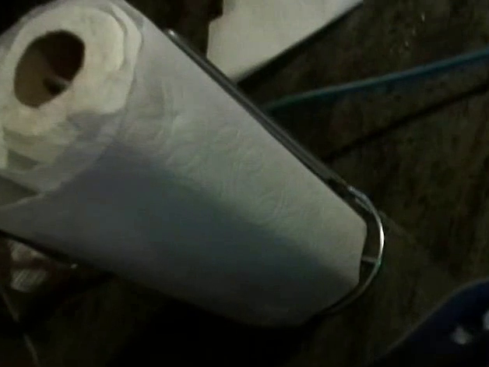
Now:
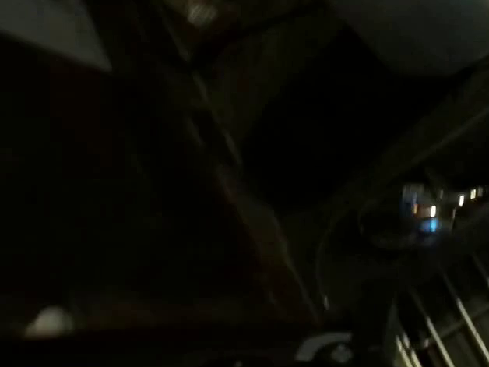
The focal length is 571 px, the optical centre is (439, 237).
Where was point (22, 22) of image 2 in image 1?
out of view
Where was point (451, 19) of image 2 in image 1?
[287, 285]
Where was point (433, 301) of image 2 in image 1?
out of view
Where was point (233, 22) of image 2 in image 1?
[69, 277]
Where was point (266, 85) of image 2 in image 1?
[106, 344]
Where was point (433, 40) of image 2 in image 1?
[272, 303]
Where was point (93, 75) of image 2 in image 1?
out of view
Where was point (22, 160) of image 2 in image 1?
out of view
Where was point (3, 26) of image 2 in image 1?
out of view
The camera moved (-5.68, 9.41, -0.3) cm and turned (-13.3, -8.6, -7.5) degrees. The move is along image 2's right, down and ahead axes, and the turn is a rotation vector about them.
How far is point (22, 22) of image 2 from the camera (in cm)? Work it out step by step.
In image 1: out of view, so can't triangulate
Depth ≈ 49.9 cm
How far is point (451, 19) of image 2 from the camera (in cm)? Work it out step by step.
In image 1: (287, 285)
Lens distortion: small
Corrected for the turn = (287, 285) rotated by (13.3, 8.6, 7.5) degrees = (379, 138)
Disparity in y = 138 - 19 = 119 px
Pixels from centre = 138 - 237 = -99 px
Depth = (focal length * move down - pixels from centre * move ahead) / disparity = (571 * 9.41 - (-99) * (-0.3)) / 119 = (5373.11 - 29.7) / 119 = 5343.41 / 119 = 44.9 cm
